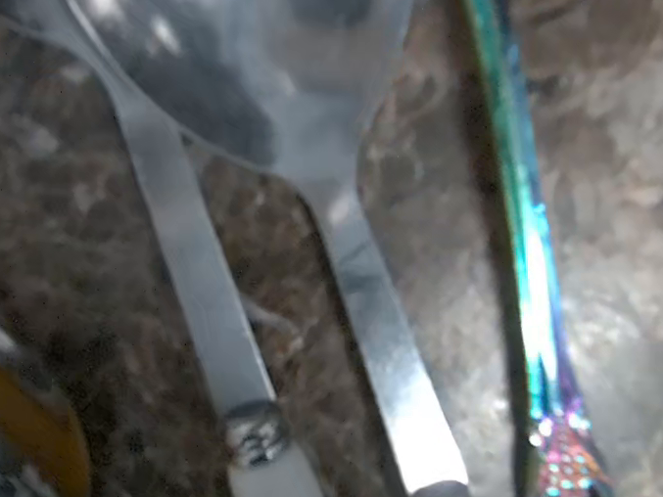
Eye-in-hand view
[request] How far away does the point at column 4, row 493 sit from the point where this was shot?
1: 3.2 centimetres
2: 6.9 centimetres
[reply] 2
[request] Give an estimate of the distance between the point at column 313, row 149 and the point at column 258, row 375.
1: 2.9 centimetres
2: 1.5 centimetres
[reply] 1
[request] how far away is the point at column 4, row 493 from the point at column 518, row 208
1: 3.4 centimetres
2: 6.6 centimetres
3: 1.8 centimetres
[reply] 2
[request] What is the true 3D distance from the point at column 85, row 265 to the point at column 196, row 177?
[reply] 1.7 centimetres
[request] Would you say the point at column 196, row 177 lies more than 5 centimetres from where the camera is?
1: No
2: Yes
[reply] 2
